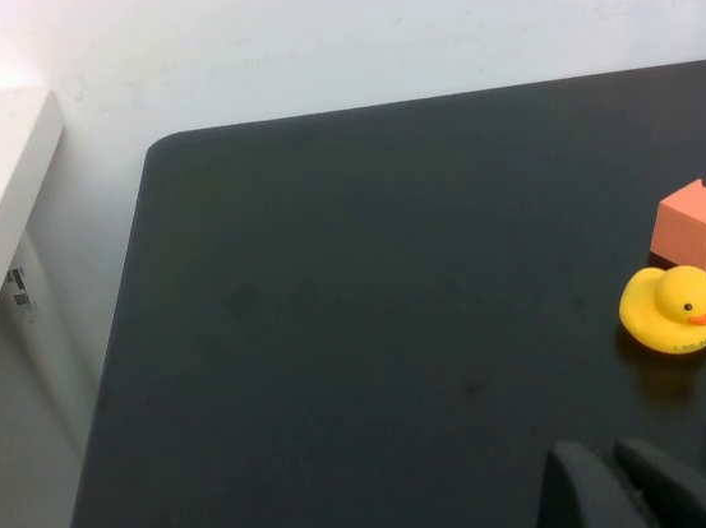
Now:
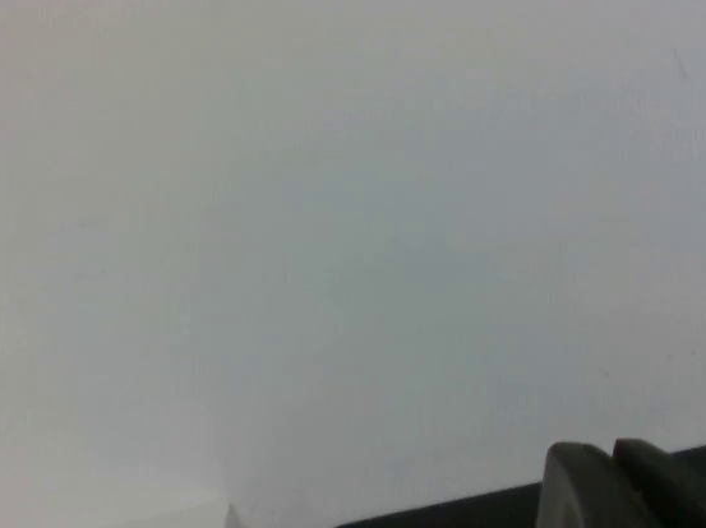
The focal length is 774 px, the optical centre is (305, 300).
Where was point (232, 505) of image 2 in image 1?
[52, 91]
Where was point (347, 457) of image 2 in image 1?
[189, 49]
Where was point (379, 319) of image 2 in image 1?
out of view
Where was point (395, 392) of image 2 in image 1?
out of view
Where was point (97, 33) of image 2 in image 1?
out of view
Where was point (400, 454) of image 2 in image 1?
[248, 54]
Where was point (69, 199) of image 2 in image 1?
out of view
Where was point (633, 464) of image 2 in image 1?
on the gripper
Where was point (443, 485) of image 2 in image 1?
[292, 97]
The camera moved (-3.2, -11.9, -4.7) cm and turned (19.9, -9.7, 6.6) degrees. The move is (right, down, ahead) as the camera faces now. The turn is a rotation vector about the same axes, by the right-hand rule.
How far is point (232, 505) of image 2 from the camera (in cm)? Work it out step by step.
Same point in image 1: (52, 91)
Lens distortion: small
With the camera's turn undone = (52, 91) rotated by (-19.9, 9.7, -6.6) degrees = (190, 389)
Shift in y = 389 - 505 = -116 px
Pixels from centre = 389 - 300 = 89 px
Depth = (focal length * move down - pixels from centre * move ahead) / shift = (774 * (-11.9) - 89 * (-4.7)) / (-116) = (-9210.6 - (-418.3)) / (-116) = -8792.3 / (-116) = 75.8 cm
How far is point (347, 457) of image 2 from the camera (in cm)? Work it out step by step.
Same point in image 1: (189, 49)
Lens distortion: small
With the camera's turn undone = (189, 49) rotated by (-19.9, 9.7, -6.6) degrees = (313, 334)
Shift in y = 334 - 457 = -123 px
Pixels from centre = 334 - 300 = 34 px
Depth = (focal length * move down - pixels from centre * move ahead) / shift = (774 * (-11.9) - 34 * (-4.7)) / (-123) = (-9210.6 - (-159.8)) / (-123) = -9050.8 / (-123) = 73.6 cm
